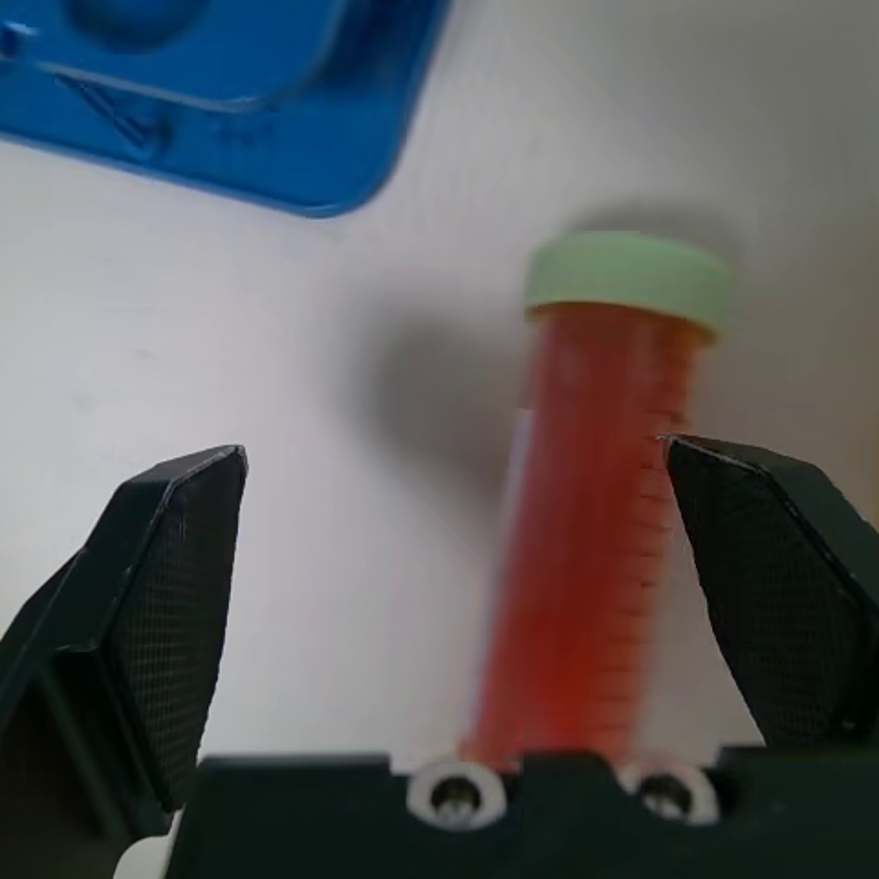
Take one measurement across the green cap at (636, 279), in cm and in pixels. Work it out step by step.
Actual size ≈ 3.2 cm
Endpoints: (531, 266), (731, 291)
Size in the image = √((731 − 531)² + (291 − 266)²) = 202 px
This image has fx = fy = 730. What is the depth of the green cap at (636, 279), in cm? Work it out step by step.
Distance from the camera = focal length × actual size / size in the image = 730 × 3.2 / 202 = 11.6 cm
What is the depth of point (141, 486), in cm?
7.8
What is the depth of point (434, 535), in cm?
13.9
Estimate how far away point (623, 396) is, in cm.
11.1
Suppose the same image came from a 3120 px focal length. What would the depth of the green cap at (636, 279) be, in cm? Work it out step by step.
Distance from the camera = focal length × actual size / size in the image = 3120 × 3.2 / 202 = 49.4 cm
